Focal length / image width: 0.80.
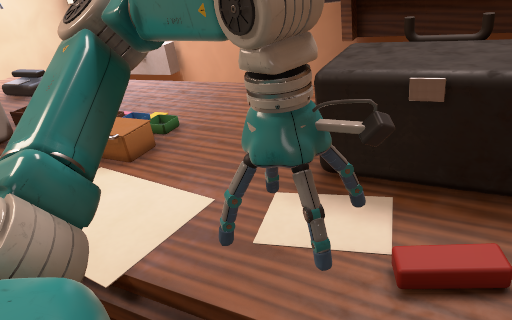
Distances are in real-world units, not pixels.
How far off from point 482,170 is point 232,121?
34.41 inches

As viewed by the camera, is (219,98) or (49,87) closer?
(49,87)

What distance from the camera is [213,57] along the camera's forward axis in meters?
4.03

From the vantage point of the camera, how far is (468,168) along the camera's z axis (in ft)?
2.93

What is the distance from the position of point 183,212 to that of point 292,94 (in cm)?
72.7

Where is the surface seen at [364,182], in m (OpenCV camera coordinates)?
(0.270, 0.056, 1.031)

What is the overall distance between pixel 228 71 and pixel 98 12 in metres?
3.60

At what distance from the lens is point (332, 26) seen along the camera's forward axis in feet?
10.91

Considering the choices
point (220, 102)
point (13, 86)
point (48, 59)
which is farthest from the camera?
point (48, 59)

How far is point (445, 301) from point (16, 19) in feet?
16.17

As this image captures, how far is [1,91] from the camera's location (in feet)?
8.13

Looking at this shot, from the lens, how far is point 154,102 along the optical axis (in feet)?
6.11

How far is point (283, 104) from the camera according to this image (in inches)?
13.64

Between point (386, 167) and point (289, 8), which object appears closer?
point (289, 8)

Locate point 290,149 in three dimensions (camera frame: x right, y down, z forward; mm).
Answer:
(29, -9, 353)

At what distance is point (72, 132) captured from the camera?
415 millimetres

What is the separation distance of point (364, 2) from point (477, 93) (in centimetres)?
246.5

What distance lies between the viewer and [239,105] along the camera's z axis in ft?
5.48

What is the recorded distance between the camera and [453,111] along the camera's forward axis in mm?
852

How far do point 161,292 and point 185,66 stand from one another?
12.095ft

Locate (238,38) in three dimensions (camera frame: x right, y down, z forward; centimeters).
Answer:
(-1.4, -9.8, 33.3)

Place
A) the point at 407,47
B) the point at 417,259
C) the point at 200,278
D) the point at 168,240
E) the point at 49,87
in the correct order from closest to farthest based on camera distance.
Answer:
the point at 49,87, the point at 417,259, the point at 200,278, the point at 168,240, the point at 407,47

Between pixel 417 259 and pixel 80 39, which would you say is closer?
pixel 80 39
